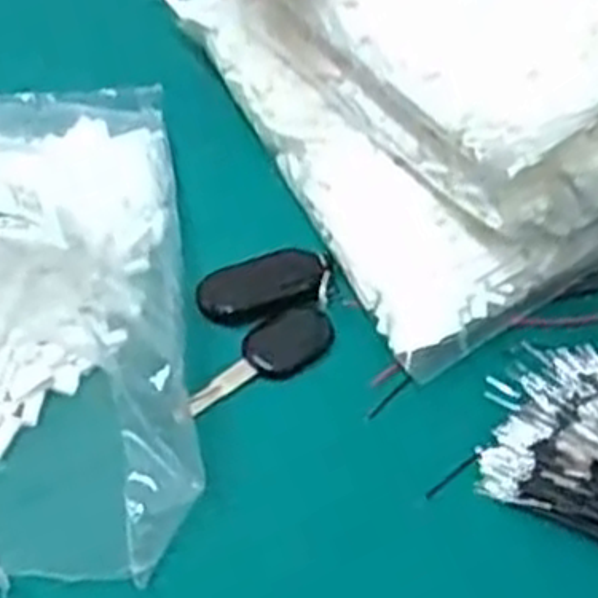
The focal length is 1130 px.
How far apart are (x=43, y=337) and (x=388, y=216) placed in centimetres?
15.9

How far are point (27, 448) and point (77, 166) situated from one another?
166mm

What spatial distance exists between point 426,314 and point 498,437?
65 mm

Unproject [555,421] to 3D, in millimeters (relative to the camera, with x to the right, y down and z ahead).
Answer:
(101, 48, 444)

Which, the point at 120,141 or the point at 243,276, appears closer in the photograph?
the point at 243,276

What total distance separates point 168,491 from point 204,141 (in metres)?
0.263

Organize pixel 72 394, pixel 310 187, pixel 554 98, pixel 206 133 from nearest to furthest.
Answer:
1. pixel 554 98
2. pixel 72 394
3. pixel 310 187
4. pixel 206 133

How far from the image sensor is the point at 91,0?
2.577 feet

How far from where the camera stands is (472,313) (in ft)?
1.597

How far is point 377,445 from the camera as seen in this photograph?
1.563 ft

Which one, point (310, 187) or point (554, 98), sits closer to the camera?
point (554, 98)

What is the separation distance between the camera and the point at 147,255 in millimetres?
512

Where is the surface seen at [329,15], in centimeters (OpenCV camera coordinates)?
(1.2, -11.7, 47.4)

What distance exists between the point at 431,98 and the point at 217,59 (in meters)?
0.165

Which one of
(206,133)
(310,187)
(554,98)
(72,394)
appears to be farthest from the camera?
(206,133)

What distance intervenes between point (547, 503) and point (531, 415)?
35mm

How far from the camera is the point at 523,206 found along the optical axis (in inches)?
17.37

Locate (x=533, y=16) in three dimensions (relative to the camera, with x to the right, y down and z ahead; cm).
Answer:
(8.8, -10.6, 43.4)

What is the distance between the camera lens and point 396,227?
0.501 meters

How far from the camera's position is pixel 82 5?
0.786 metres

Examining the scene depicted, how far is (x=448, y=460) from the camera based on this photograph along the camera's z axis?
1.536 ft

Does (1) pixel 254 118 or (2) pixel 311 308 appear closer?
(2) pixel 311 308

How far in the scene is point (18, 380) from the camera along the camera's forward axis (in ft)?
1.509
